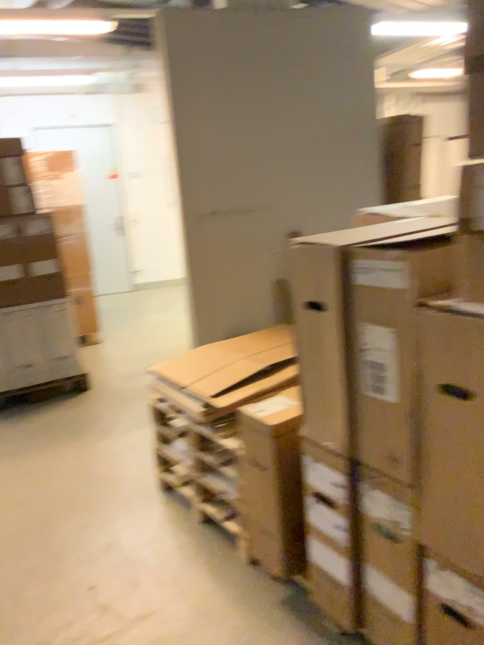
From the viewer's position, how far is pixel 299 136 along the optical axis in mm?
3432

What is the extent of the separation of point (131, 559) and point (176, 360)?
36.5 inches

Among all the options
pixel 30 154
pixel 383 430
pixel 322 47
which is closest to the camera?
pixel 383 430

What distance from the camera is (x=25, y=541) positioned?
2445 mm

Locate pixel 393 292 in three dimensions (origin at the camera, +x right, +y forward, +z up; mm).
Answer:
(388, 1367, 59)

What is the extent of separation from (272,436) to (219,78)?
232 centimetres

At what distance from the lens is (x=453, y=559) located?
1347 millimetres

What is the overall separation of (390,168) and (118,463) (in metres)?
2.54

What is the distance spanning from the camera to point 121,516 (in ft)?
8.45

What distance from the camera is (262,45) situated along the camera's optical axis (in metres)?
3.28

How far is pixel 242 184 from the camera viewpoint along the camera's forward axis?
3393mm

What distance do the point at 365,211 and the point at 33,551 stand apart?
2.02 metres

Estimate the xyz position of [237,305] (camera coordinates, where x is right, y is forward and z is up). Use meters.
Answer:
(-0.03, 3.48, 0.07)

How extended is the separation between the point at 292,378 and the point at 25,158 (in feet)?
8.29

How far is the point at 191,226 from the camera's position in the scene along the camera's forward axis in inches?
132

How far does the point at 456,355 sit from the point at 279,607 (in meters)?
1.30

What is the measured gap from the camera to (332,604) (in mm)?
1908

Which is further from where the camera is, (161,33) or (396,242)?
(161,33)

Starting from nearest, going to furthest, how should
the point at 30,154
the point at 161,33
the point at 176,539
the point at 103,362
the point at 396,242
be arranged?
the point at 396,242
the point at 176,539
the point at 161,33
the point at 30,154
the point at 103,362

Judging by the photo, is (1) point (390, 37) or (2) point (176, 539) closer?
(2) point (176, 539)

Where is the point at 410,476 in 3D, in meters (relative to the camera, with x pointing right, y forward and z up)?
(0.45, 1.43, -0.43)

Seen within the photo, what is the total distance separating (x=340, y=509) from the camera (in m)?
1.71

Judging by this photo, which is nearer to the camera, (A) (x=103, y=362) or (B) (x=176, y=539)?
(B) (x=176, y=539)
